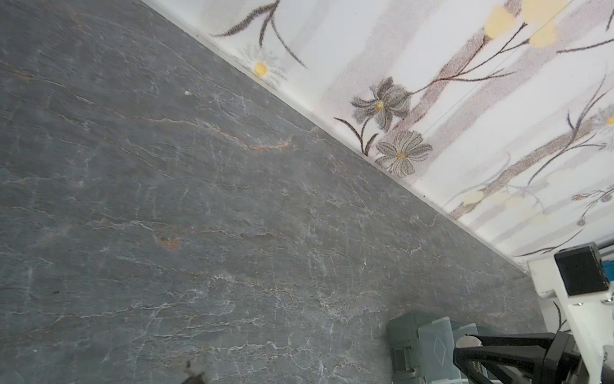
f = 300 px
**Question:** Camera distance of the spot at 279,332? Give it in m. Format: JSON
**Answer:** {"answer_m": 0.300}

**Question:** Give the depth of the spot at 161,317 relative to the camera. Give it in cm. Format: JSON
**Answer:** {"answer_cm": 25.9}

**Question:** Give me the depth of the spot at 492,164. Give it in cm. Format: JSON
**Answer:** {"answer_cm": 55.0}

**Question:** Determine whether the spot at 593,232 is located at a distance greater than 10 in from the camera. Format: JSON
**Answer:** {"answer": true}

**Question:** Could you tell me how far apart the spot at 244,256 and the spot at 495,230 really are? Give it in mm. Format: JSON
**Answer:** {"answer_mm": 629}

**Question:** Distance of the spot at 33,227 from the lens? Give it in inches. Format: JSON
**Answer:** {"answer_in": 9.9}

